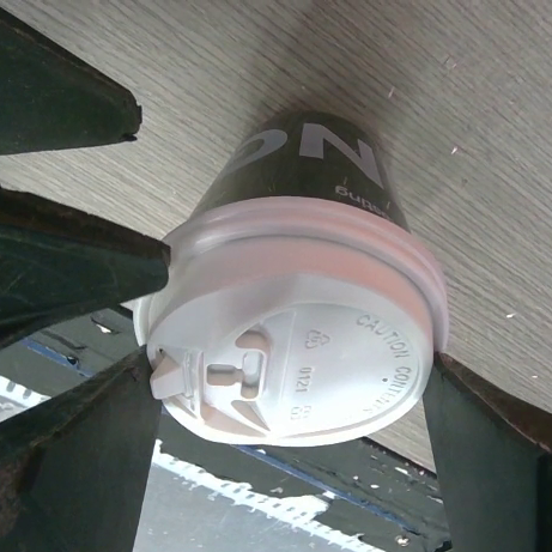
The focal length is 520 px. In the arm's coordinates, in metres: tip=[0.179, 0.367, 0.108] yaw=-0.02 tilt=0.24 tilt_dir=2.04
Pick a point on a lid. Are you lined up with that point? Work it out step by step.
Lid: pixel (292, 353)
Going straight down, the gripper lands at: (293, 356)
Gap right in the image ≈ 0.002 m
Gap up in the image ≈ 0.016 m
Image right, in the arm's axes = (cos(yaw), sin(yaw)) = (cos(-0.02), sin(-0.02)) = (1.000, -0.020)
Image up, in the arm's axes = (-sin(yaw), cos(yaw)) = (0.020, 1.000)
Move = gap right × image right + gap up × image up = 0.002 × (1.000, -0.020) + 0.016 × (0.020, 1.000) = (0.002, 0.016) m
New position = tip + move = (0.179, 0.367) + (0.002, 0.016) = (0.181, 0.383) m
Distance to move = √(0.002² + 0.016²) = 0.016 m
Lined up (within 0.02 m)? 0.016 < 0.02, so yes
